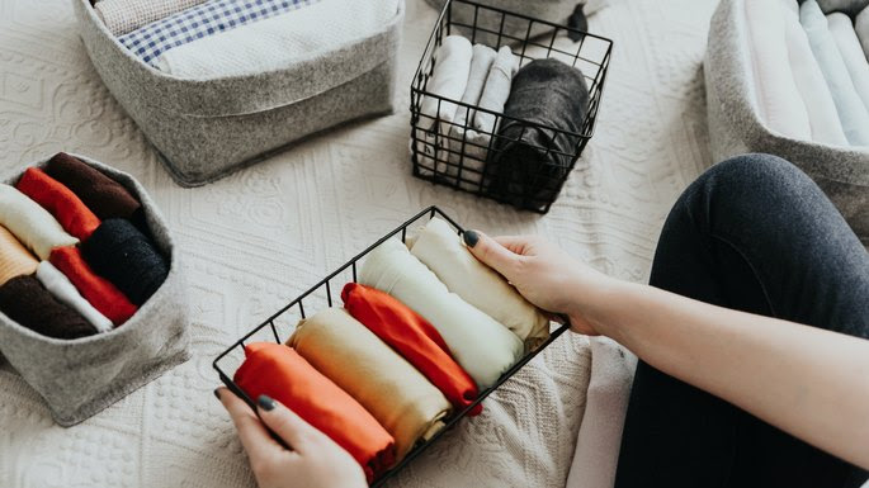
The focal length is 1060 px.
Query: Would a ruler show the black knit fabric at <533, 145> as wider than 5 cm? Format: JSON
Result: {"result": true}
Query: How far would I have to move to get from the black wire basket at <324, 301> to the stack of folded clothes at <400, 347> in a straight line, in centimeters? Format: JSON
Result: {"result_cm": 20.1}
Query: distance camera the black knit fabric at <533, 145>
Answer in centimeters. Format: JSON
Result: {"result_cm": 109.0}
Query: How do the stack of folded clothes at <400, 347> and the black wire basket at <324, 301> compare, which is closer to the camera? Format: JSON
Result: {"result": "stack of folded clothes"}
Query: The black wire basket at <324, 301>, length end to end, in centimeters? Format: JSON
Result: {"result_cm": 35.3}
